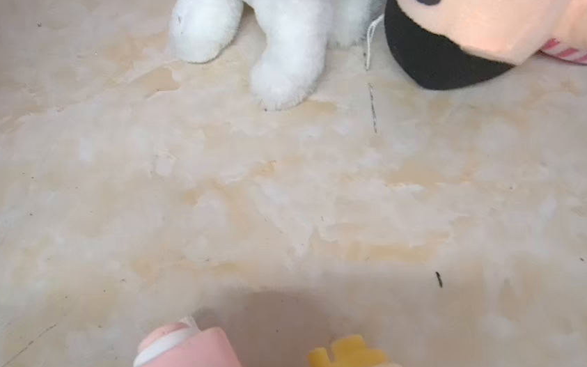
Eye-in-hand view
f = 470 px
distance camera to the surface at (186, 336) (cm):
19.7
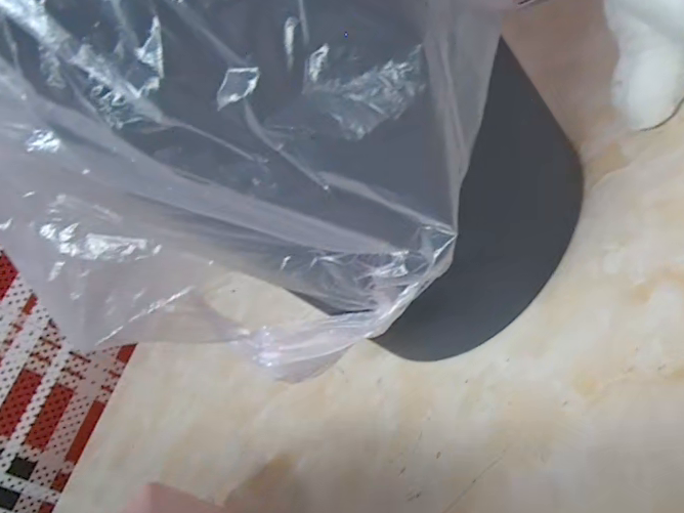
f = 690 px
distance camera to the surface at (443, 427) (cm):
42.2
